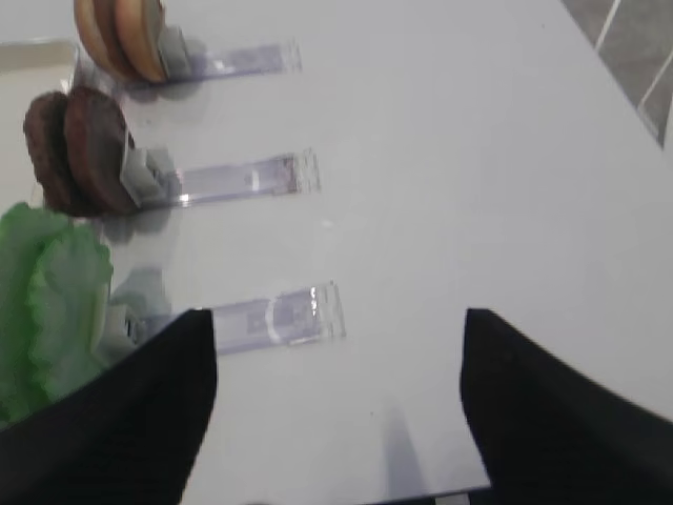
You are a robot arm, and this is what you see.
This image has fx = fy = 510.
### Is the separation between the surface at (533, 441) and the camera under 6.5 centimetres? Write 1 for yes and 0 for no.
0

### What's the distance to the surface at (318, 480) from the camera position? A rough figure will do.
Roughly 29 centimetres.

### camera to the surface at (523, 40) longer than camera to the surface at (315, 231)? Write 1 for yes and 0 for no.
1

### Estimate how far from the lens the surface at (324, 200) is. A rough figure will do.
Roughly 39 centimetres.

### Would you say the surface at (232, 55) or the surface at (99, 425) is farther from the camera?
The surface at (232, 55).

### If I drew a straight line from the surface at (99, 425) to the surface at (324, 200), how long would it be? A rough figure will do.
Roughly 33 centimetres.

### Any idea how far the surface at (232, 55) is from the surface at (318, 480)? A rough figure will do.
Roughly 38 centimetres.

